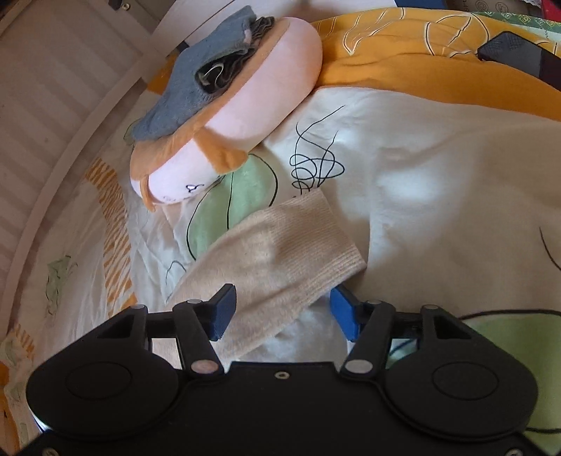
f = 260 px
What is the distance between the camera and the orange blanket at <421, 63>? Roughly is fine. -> About 17 cm from the camera.
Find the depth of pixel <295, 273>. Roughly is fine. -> Roughly 15 cm.
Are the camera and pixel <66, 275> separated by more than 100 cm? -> no
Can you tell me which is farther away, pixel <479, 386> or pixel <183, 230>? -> Pixel <183, 230>, it's more distant.
